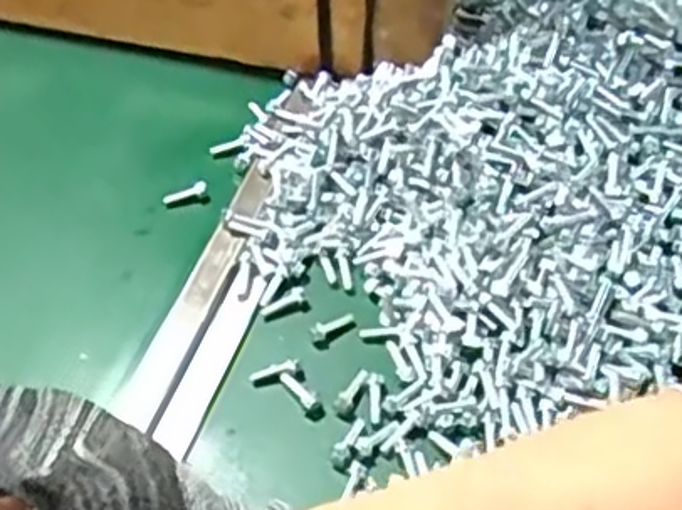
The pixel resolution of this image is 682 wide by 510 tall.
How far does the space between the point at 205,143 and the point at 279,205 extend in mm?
78

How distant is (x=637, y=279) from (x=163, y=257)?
10.01 inches

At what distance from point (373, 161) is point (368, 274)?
0.067m

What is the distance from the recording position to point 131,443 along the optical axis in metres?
0.223

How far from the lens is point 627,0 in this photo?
2.068 ft

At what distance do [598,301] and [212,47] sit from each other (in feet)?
0.991

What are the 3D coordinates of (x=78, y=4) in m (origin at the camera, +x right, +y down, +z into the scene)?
(-0.176, -0.168, 0.633)

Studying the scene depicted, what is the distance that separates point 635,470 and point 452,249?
0.752 feet

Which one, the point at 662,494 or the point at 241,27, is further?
the point at 241,27

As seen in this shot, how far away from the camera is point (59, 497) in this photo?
195 mm

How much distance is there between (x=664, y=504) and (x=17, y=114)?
0.441m

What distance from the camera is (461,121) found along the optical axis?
1.701ft

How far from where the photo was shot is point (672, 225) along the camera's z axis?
522 millimetres

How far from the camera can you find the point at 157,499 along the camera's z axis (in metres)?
0.208

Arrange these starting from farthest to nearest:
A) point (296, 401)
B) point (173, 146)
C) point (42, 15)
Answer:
point (42, 15), point (173, 146), point (296, 401)

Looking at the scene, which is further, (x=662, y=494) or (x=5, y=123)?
(x=5, y=123)

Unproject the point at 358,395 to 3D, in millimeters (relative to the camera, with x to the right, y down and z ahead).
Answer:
(8, 67, 456)

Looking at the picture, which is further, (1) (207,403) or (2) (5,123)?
(2) (5,123)

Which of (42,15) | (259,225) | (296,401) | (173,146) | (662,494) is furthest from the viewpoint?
(42,15)

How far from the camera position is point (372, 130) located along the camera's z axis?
0.534 metres

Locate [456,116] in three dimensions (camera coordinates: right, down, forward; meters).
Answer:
(0.063, -0.076, 0.521)

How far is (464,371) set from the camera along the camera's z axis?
0.458 m

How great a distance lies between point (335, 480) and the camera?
1.428 ft
